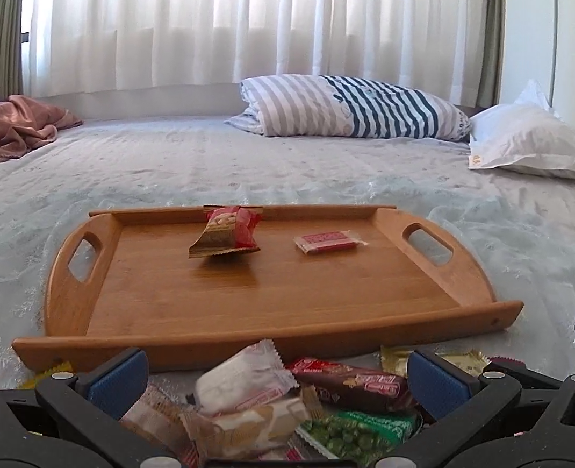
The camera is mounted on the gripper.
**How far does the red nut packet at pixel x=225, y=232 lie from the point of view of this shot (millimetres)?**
Roughly 361 mm from the viewpoint.

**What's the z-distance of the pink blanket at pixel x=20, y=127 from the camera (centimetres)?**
Around 94.0 cm.

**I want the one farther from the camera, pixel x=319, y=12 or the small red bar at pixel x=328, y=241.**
Pixel x=319, y=12 lies farther out.

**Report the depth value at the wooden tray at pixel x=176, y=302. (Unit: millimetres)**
I'd say 301 mm.

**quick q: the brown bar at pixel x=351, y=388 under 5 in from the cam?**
no

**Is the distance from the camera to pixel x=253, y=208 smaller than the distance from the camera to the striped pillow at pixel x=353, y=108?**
yes

